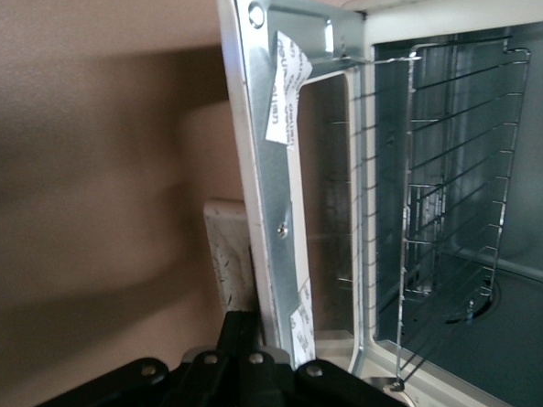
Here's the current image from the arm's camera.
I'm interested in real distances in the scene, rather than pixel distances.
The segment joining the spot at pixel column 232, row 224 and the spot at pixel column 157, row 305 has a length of 4.4 in.
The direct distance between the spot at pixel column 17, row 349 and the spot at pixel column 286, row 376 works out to 5.9 in.
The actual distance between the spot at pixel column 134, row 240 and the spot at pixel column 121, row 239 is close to 0.3 in.
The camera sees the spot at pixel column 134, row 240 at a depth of 8.0 in.
